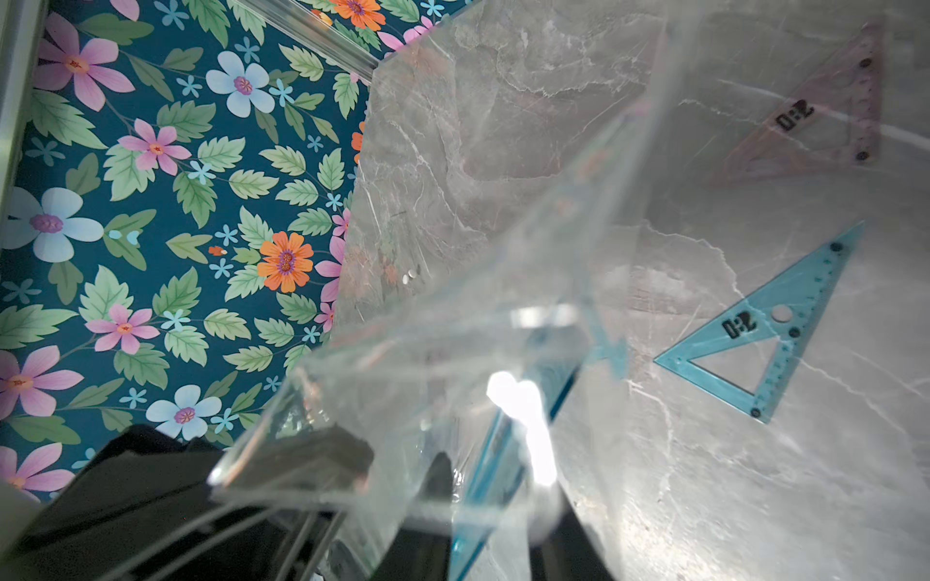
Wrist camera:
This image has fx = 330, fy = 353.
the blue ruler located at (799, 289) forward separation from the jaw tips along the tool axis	106 millimeters
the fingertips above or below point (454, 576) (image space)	above
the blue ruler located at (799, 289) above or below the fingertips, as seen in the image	above
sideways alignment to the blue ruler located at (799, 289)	right: 184 millimeters
